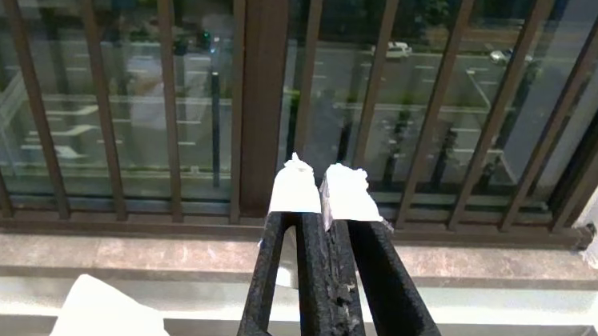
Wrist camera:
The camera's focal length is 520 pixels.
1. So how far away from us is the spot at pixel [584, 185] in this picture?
roughly 43.7 in
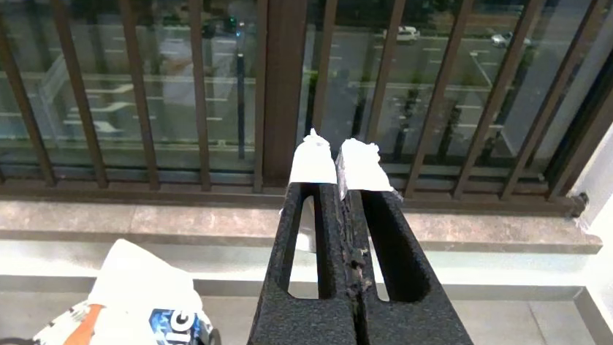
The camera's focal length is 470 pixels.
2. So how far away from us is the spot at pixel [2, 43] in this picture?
roughly 34.9 in
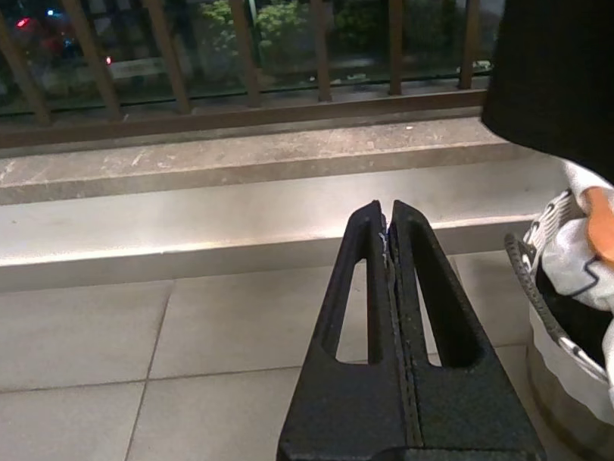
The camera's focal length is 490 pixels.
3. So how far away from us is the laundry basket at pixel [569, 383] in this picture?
roughly 20.3 in
